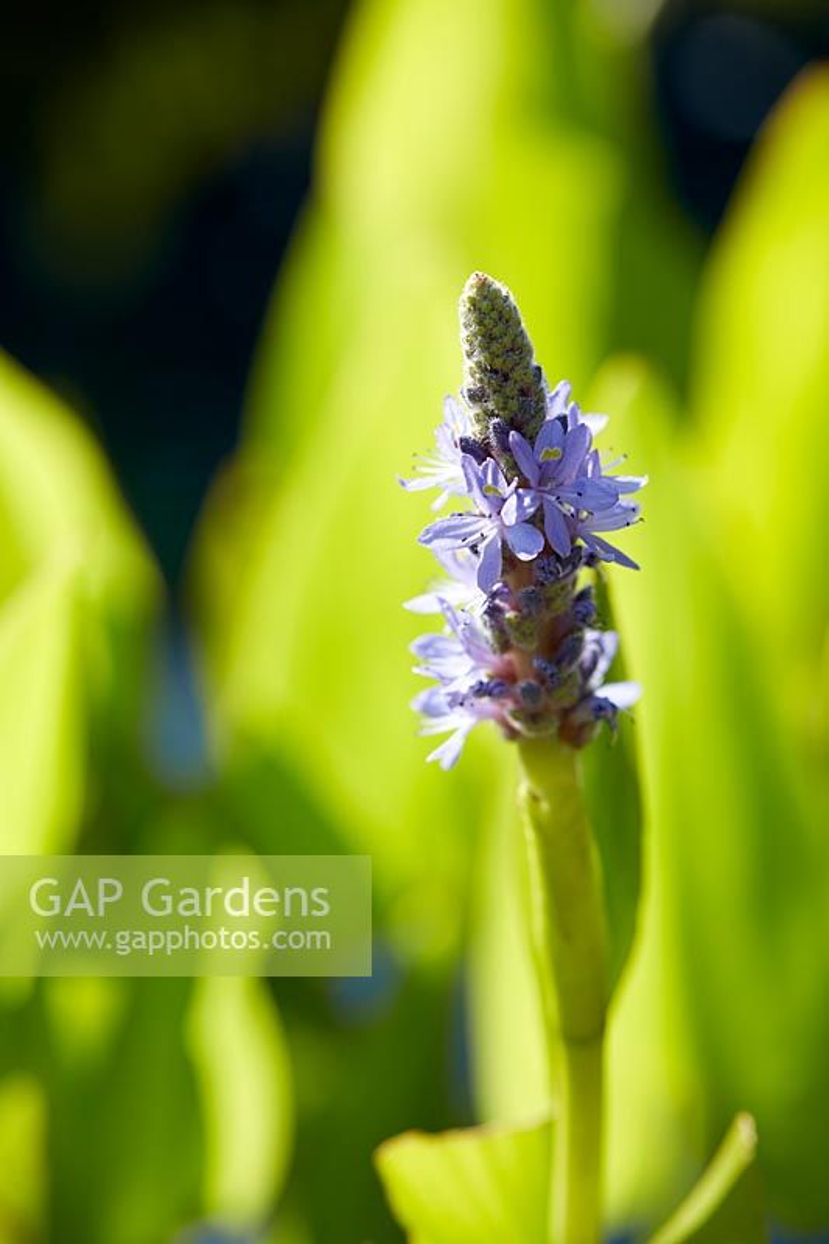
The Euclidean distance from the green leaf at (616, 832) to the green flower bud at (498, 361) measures 9.3 centimetres.
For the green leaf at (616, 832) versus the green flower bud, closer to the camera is the green flower bud.
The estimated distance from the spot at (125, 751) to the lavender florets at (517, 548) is 20.0 centimetres.
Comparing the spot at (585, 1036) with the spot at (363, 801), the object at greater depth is the spot at (363, 801).
